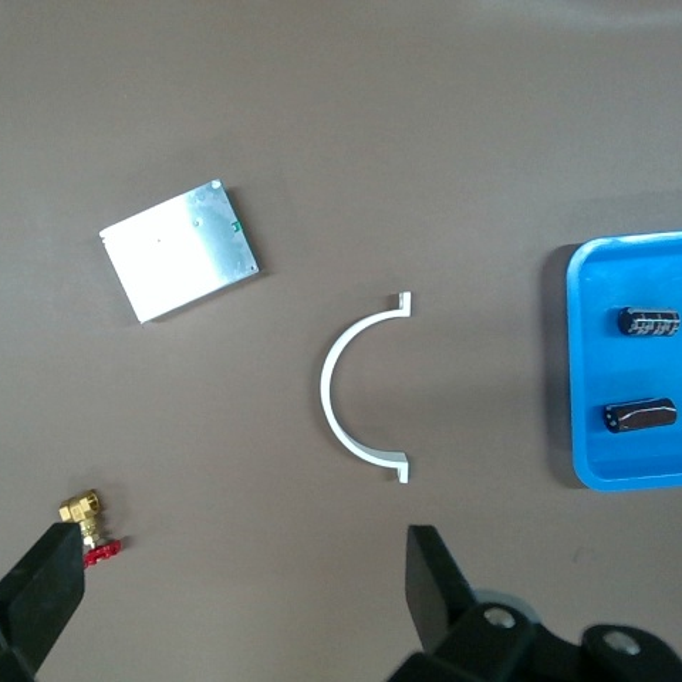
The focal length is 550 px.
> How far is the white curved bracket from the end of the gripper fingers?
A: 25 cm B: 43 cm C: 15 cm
B
